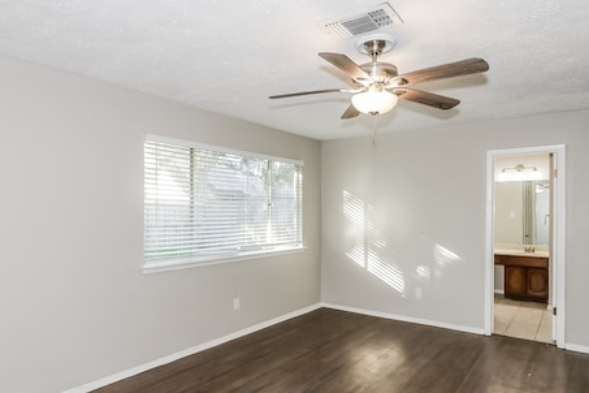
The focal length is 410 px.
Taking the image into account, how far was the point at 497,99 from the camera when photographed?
379 cm

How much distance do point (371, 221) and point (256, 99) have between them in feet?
8.27

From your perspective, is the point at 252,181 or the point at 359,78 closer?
the point at 359,78

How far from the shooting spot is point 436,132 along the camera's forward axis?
5.08 meters

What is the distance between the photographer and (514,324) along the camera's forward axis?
5.06 metres

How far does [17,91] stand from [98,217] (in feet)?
3.44

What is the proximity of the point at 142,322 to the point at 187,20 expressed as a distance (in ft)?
8.43

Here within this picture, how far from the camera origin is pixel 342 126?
16.4ft

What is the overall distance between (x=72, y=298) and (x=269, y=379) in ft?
5.58

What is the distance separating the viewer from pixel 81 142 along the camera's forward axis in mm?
3223

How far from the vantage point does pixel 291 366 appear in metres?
3.70

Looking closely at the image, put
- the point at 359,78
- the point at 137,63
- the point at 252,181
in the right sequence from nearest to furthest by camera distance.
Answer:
the point at 359,78 → the point at 137,63 → the point at 252,181

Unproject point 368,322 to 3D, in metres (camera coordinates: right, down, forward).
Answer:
(0.94, 1.60, 5.16)

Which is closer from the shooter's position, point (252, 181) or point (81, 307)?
point (81, 307)

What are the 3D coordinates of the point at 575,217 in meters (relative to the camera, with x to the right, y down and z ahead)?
(2.86, 0.22, 4.19)

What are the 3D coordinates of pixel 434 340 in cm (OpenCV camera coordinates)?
(154, 158, 446)

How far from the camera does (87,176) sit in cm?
325

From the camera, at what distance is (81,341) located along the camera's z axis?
315 cm

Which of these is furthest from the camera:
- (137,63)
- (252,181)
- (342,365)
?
(252,181)

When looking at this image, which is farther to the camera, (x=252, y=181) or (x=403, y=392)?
(x=252, y=181)

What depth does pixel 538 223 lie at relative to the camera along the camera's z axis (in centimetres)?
665

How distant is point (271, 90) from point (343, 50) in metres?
1.02

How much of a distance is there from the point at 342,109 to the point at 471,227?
2.10 meters
